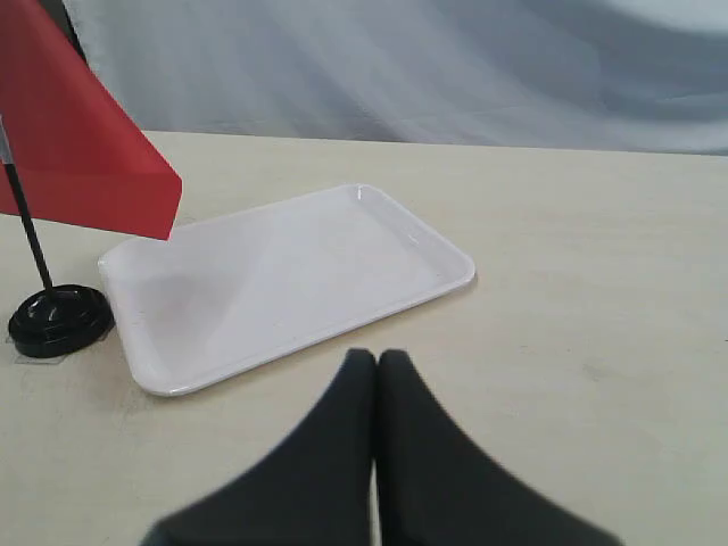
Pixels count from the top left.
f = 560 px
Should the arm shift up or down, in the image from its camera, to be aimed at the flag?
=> up
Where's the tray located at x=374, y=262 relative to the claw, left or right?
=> right
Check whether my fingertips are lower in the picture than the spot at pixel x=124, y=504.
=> no
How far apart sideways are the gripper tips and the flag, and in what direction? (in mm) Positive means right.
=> -167
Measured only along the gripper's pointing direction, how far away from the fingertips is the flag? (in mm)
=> 239
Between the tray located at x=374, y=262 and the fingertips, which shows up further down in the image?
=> the fingertips
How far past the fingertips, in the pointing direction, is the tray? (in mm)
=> 334
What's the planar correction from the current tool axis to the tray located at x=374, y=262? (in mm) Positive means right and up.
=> [12, -100]
